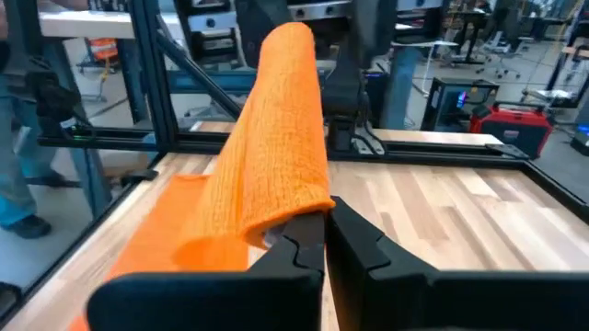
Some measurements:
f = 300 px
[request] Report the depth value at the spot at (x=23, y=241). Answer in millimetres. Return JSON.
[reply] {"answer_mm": 1407}
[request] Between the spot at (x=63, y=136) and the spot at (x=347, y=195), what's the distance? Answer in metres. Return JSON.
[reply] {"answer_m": 0.589}
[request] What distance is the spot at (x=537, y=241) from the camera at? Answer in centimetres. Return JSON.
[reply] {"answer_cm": 41.1}
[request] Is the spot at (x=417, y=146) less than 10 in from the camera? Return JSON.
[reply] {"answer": false}
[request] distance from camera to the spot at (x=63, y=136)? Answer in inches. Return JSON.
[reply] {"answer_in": 24.1}
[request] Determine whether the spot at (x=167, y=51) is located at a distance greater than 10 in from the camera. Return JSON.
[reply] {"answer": true}
